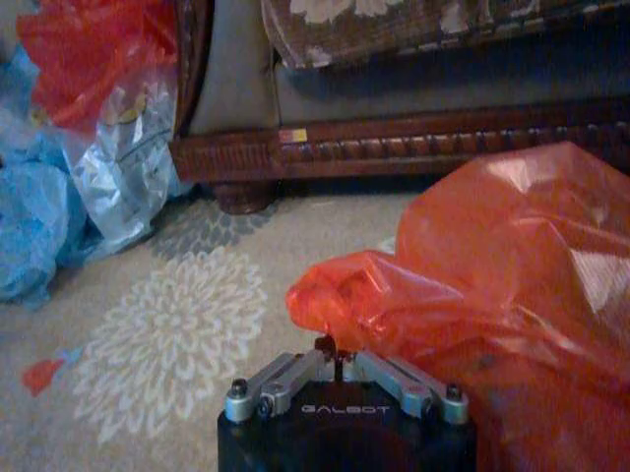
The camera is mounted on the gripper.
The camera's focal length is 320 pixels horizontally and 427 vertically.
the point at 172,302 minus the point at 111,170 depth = -9 centimetres
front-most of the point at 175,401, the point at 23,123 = the point at 175,401
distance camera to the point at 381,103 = 58 centimetres
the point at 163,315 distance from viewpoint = 58 centimetres
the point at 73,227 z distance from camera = 70 centimetres
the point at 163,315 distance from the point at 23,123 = 53 centimetres
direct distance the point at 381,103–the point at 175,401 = 50 centimetres
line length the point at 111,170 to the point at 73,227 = 13 centimetres
